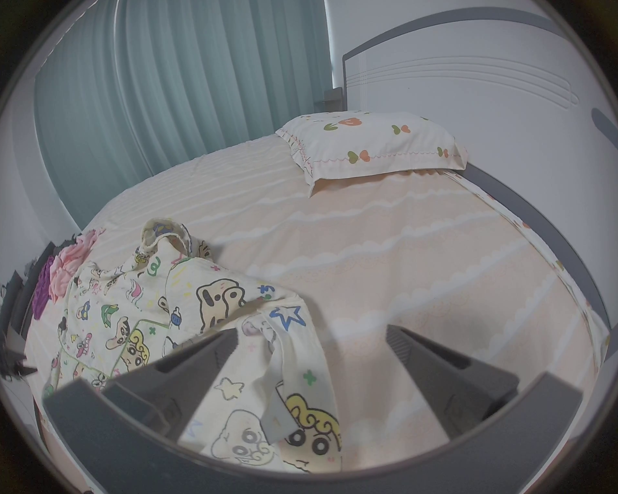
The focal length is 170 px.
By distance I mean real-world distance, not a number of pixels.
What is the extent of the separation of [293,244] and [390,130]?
0.994 ft

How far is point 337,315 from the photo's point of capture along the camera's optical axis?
0.133 m

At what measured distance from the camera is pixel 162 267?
0.128 metres

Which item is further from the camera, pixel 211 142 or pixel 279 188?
pixel 211 142

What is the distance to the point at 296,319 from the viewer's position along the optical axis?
101 millimetres

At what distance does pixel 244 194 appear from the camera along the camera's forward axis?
31.6 centimetres

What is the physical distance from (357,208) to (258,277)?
0.167 metres

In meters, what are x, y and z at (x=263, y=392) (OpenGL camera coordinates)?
(-0.027, -0.087, -0.078)

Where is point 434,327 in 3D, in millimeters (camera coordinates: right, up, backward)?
(105, -67, -112)

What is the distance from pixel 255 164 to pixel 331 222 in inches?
14.47

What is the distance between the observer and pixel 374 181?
0.294m

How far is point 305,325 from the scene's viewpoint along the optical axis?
10.0 cm

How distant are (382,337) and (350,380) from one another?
0.041 m

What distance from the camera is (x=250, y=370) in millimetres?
92

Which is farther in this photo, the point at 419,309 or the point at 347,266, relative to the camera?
the point at 347,266

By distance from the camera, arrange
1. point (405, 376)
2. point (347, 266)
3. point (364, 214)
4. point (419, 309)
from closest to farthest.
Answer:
point (405, 376), point (419, 309), point (347, 266), point (364, 214)

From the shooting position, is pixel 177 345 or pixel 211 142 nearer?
pixel 177 345

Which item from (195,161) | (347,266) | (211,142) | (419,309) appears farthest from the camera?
(211,142)

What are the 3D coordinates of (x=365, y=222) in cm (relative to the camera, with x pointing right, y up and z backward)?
(7.4, 3.3, -21.3)

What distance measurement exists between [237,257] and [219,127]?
1385 mm

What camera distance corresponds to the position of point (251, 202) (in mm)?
285

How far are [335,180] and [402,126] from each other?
7.64 inches

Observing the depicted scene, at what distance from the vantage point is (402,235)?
7.41 inches
